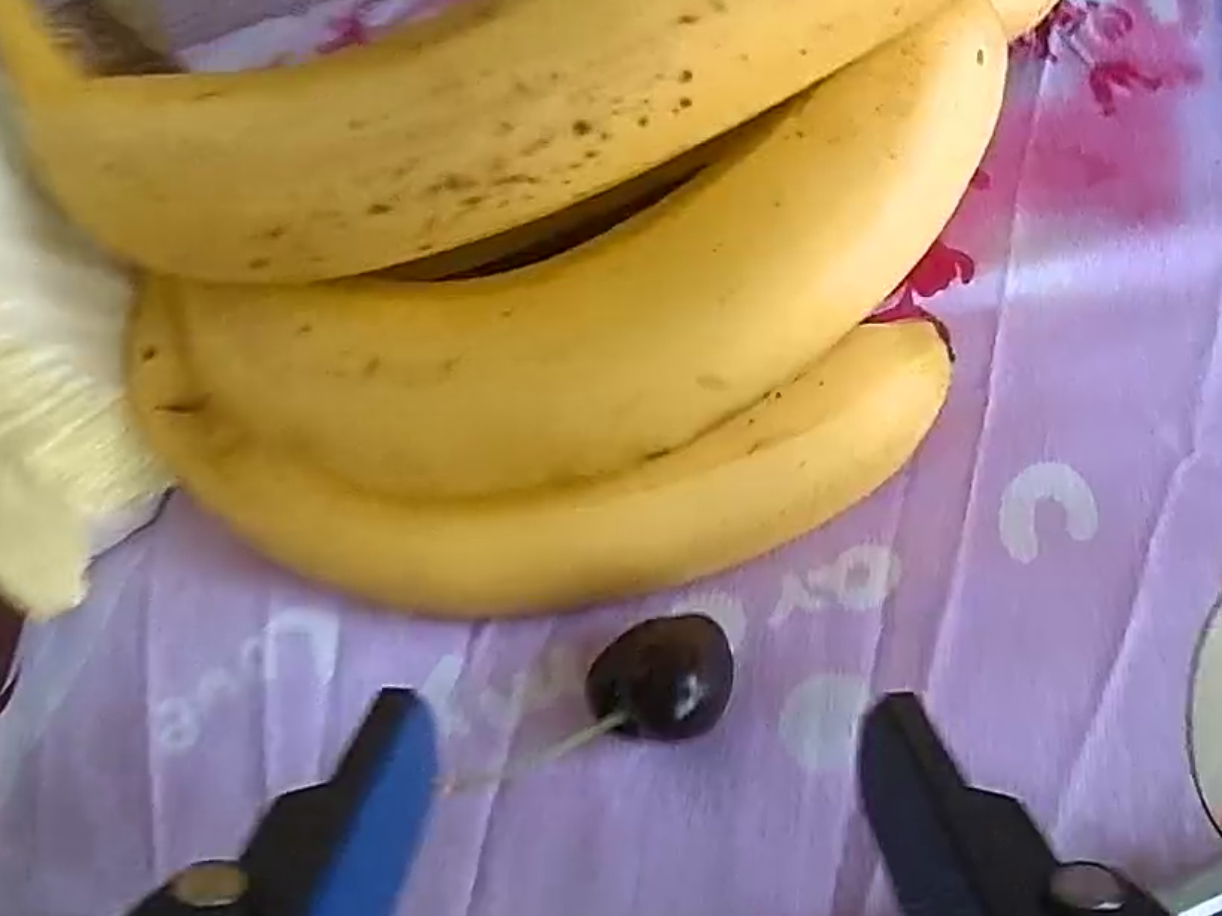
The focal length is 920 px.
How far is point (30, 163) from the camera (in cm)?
13.6
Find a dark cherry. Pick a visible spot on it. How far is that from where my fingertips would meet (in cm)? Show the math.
Where the fingertips would meet: at (645, 718), depth ~ 12.9 cm
Dark cherry: at (661, 676), depth ~ 15.6 cm
Forward = object depth - fingertip depth = 15.6 - 12.9 = 2.7 cm
Right of the fingertips ~ 0.3 cm
Down from the fingertips ~ 0.0 cm
Straight-line distance = sqrt(forward**2 + right**2 + down**2) = sqrt(2.7**2 + 0.3**2 + 0.0**2) = 2.7 cm
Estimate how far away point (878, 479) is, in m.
0.175
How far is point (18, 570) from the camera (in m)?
0.127
